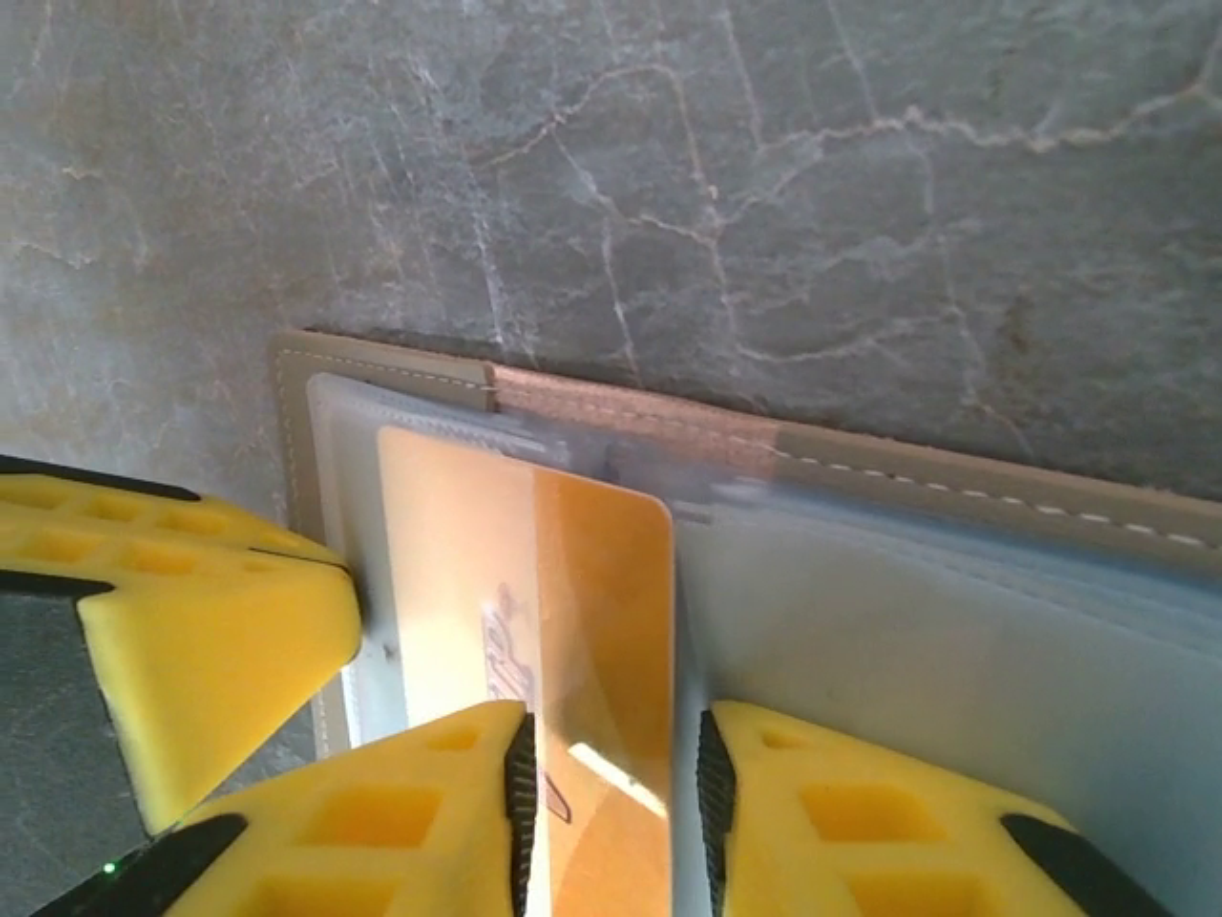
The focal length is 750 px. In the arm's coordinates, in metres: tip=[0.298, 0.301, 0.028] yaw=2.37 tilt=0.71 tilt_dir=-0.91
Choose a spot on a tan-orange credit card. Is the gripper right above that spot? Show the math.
Tan-orange credit card: at (531, 574)
Spot straight below the gripper: (627, 728)
Error right in the image ≈ -0.018 m
Error up in the image ≈ 0.014 m
Image right, in the arm's axes = (cos(yaw), sin(yaw)) = (cos(2.37), sin(2.37)) = (-0.717, 0.697)
Image up, in the arm's axes = (-sin(yaw), cos(yaw)) = (-0.697, -0.717)
Move = error right · image right + error up · image up = -0.018 · (-0.717, 0.697) + 0.014 · (-0.697, -0.717) = (0.003, -0.023) m
Goal = tip + move = (0.298, 0.301) + (0.003, -0.023) = (0.301, 0.278) m
Length of the move = √(0.003² + (-0.023)²) = 0.023 m
Lined up (within 0.02 m)? 0.023 ≥ 0.02, so no
